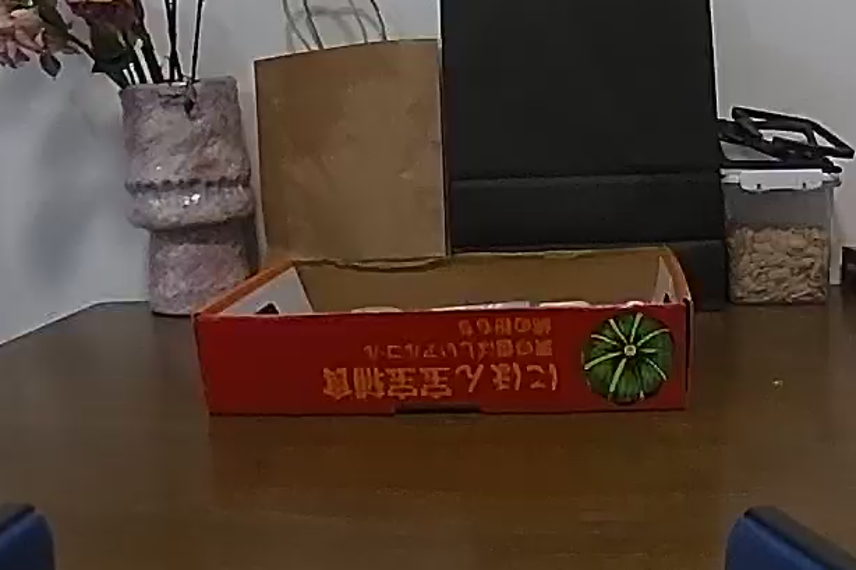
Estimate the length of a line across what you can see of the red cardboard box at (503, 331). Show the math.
True size: about 32.7 cm
Endpoints: (196, 338), (690, 328)
Size in pixels = sqrt((690 - 196)^2 + (338 - 328)^2) = 494 px
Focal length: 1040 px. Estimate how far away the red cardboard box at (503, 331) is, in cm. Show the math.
Depth = focal length * true size / size in pixels = 1040 * 32.7 / 494 = 68.8 cm
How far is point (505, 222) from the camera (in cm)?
96.5
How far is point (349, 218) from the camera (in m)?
1.041
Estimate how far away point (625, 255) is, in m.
0.858
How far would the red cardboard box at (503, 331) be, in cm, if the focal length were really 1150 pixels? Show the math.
Depth = focal length * true size / size in pixels = 1150 * 32.7 / 494 = 76.1 cm
